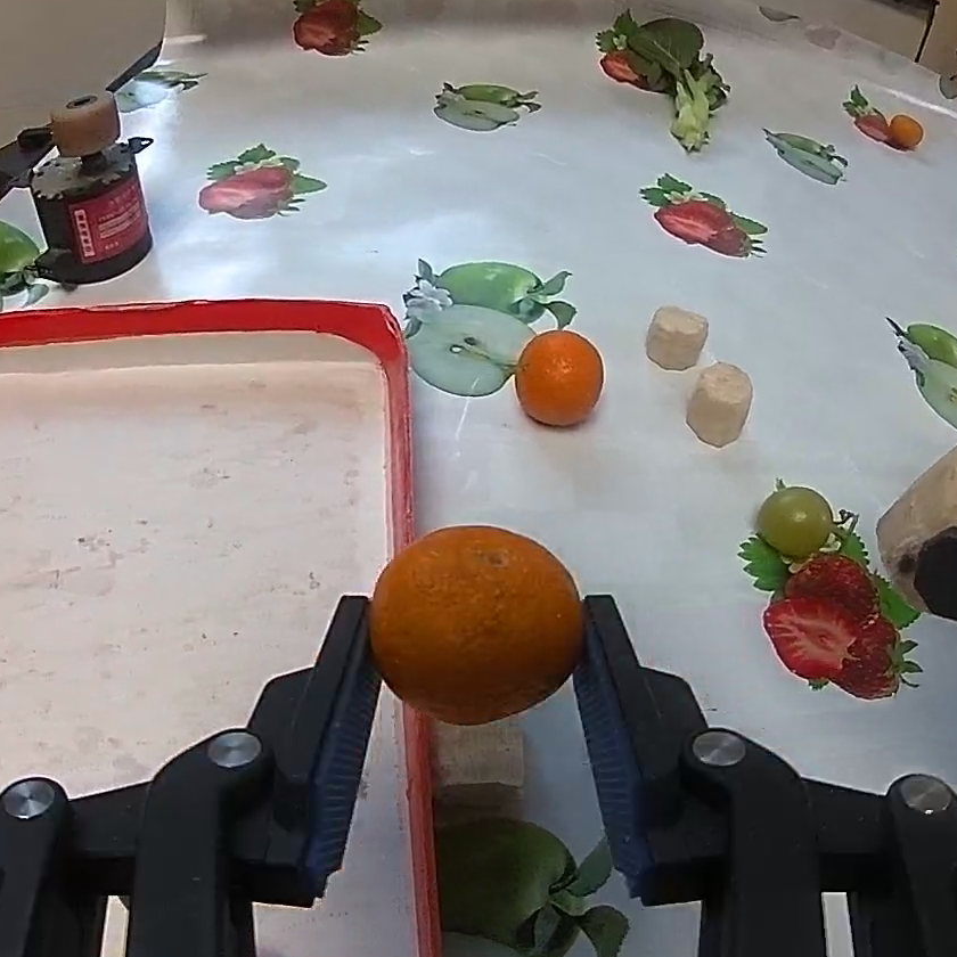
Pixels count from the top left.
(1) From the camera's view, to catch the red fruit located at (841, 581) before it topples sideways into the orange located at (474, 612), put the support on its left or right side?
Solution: left
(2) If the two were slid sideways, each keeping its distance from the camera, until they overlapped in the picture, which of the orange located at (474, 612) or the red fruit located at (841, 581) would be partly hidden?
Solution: the red fruit
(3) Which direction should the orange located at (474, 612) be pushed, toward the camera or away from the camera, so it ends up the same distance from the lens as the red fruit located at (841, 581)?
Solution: away from the camera
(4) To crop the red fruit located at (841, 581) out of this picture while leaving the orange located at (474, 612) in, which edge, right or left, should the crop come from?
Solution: right
